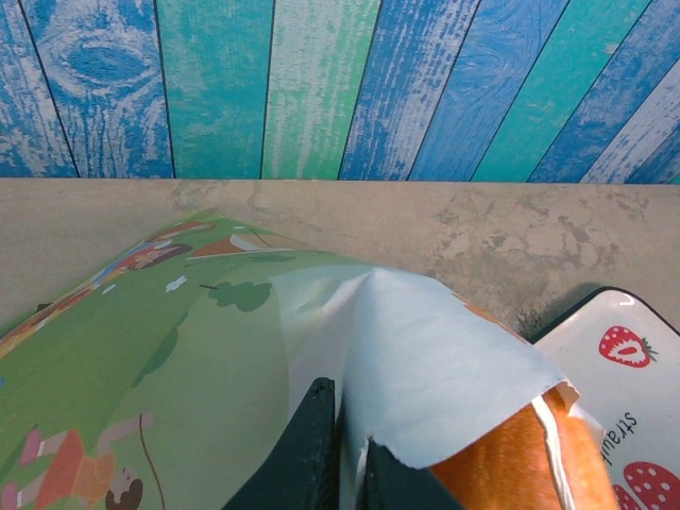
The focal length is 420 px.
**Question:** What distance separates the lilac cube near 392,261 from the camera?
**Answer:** not in the image

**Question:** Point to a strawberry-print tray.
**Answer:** 622,373

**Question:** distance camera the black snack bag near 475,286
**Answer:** black snack bag not visible

